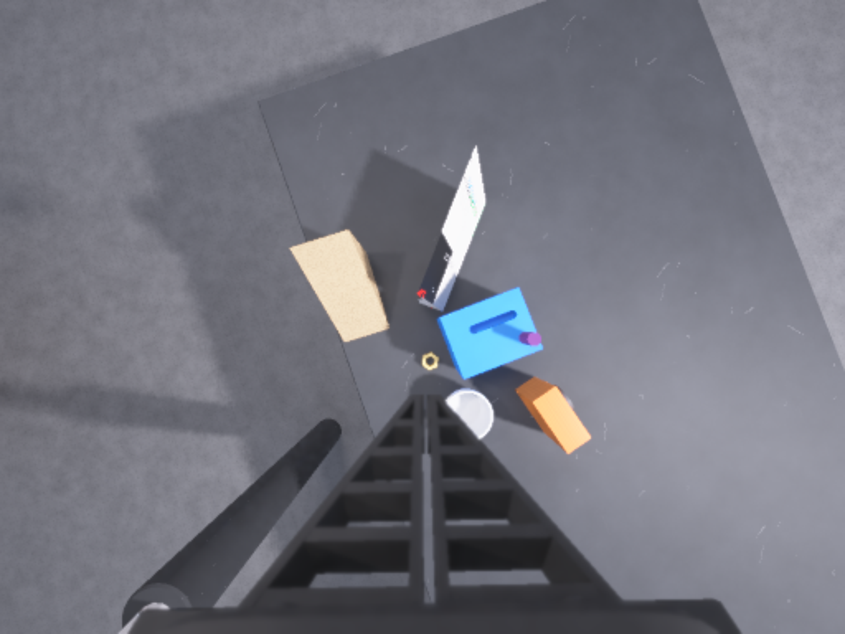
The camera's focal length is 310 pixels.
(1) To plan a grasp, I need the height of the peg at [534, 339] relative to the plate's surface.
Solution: 2.8 cm.
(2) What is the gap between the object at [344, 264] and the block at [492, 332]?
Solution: 6.3 cm.
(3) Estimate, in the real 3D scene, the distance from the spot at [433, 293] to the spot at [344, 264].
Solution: 10.2 cm.
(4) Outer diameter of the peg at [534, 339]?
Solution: 1.4 cm.
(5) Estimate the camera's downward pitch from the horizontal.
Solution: 88 deg.
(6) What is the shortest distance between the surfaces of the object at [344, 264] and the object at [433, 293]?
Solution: 4.7 cm.
